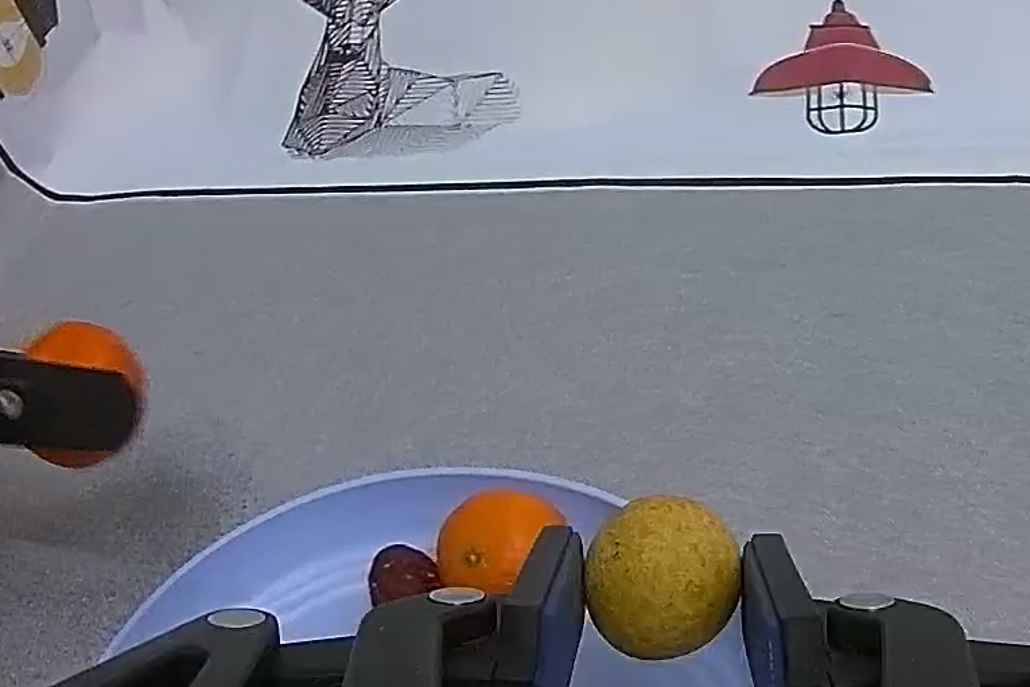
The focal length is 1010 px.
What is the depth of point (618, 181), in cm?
42.8
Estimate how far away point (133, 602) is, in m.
0.287
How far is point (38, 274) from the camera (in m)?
0.429
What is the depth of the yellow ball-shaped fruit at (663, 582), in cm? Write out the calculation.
True size ≈ 2.4 cm
Edges: (663, 496), (663, 660)
Apparent size = 660 − 496 = 164 px
Depth = focal length × true size / apparent size = 1010 × 2.4 / 164 = 14.8 cm
